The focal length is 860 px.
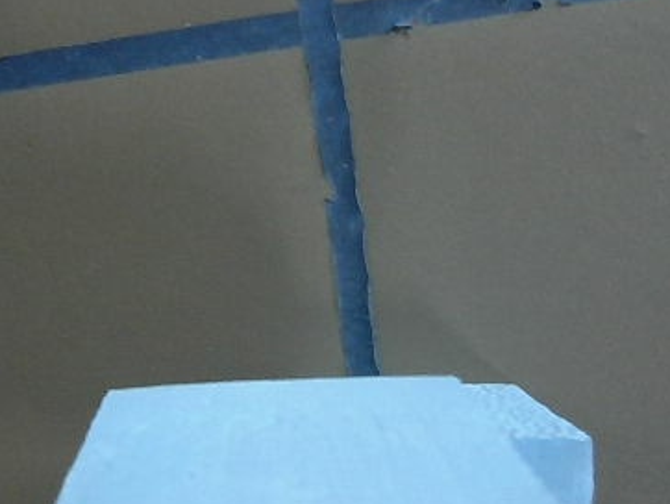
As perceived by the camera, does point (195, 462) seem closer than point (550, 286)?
Yes

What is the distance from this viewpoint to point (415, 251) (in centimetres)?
23.8

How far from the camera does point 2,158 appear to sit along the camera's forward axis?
0.754 feet

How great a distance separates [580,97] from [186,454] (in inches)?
6.27

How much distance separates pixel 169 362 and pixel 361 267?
0.059 metres

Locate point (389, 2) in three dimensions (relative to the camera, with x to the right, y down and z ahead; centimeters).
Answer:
(1.5, -6.7, 23.4)

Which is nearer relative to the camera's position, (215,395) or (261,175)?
(215,395)

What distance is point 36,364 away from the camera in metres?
0.233

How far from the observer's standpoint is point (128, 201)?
23.2 centimetres

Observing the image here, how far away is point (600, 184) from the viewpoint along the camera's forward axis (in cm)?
24.0

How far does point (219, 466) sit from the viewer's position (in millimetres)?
122

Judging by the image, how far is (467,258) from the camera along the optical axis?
9.40 inches

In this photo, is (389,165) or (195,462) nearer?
(195,462)

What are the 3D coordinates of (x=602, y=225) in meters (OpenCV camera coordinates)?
(0.071, -0.007, 0.240)

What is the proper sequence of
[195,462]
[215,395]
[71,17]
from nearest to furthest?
[195,462]
[215,395]
[71,17]

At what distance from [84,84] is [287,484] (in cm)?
15.1

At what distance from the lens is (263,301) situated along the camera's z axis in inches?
9.29

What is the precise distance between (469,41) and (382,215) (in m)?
0.052

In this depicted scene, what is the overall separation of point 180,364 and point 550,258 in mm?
104

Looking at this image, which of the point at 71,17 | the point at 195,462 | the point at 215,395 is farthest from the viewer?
the point at 71,17

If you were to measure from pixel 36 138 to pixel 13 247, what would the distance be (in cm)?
3.1

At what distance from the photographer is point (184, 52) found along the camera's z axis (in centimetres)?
23.1

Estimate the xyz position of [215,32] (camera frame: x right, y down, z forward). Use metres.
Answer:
(-0.032, -0.060, 0.231)
